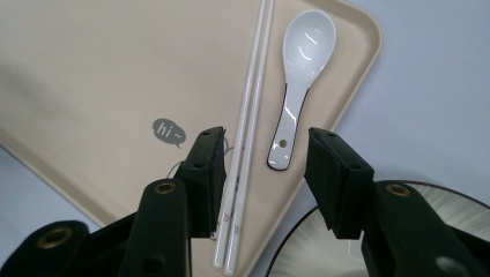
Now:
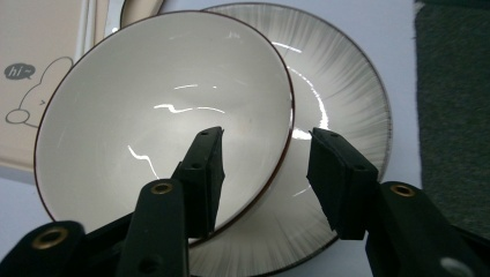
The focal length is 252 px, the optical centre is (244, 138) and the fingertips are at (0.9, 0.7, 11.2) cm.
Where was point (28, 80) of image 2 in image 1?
[177, 148]
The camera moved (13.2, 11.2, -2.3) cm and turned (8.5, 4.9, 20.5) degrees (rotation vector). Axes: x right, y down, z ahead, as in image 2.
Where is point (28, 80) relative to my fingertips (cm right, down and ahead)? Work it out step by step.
Same point in image 1: (177, 148)
Lens distortion: small
With the camera's turn undone = (177, 148) rotated by (-8.5, -4.9, -20.5) degrees = (167, 214)
Shift in x = 167 - 28 = 139 px
Pixels from centre = 167 - 244 = -77 px
Depth = (focal length * move right - pixels from centre * move ahead) / shift = (252 * 13.2 - (-77) * (-2.3)) / 139 = (3326.4 - 177.1) / 139 = 3149.3 / 139 = 22.7 cm
Right of the camera ~ -19.7 cm
Down from the camera ~ -5.3 cm
From the fingertips = (right, down, depth) - fingertips = (-19.7, -5.3, 22.7) - (0.9, 0.7, 11.2) = (-20.6, -6.0, 11.5) cm
Between the fingers? no
